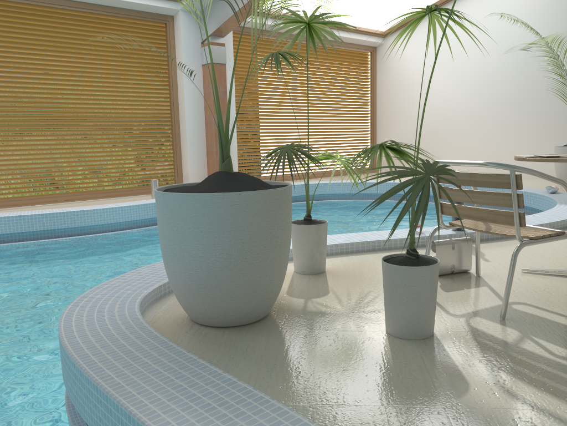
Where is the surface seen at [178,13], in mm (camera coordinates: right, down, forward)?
(-1776, -3351, 8266)

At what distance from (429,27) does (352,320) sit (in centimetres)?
140

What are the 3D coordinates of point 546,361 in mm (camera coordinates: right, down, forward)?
(999, 564, 1863)

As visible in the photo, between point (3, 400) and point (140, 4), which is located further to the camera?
point (140, 4)

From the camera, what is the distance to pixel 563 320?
7.43 ft

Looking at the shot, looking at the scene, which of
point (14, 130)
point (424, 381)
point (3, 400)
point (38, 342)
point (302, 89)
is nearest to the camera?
point (424, 381)

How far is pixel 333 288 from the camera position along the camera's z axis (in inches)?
112

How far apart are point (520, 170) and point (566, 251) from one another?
1.74m

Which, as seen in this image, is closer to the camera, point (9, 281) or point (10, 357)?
point (10, 357)

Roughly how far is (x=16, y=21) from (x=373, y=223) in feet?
19.2

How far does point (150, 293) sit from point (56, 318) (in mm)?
998

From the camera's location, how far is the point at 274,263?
224cm

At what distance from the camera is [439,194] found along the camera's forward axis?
107 inches

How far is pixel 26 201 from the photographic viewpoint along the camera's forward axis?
7189 millimetres

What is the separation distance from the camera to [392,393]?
1.66m

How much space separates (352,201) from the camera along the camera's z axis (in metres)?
8.79

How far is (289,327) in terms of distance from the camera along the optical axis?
7.46ft

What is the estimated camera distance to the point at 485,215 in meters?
2.47

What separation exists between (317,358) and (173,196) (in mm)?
909

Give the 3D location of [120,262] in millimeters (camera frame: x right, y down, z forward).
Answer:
(-1564, 472, 4726)

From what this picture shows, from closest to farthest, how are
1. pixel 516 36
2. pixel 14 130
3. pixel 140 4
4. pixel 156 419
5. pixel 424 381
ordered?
pixel 156 419 → pixel 424 381 → pixel 14 130 → pixel 140 4 → pixel 516 36

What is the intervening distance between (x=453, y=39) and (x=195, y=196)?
9716 millimetres

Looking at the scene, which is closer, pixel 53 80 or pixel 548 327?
pixel 548 327
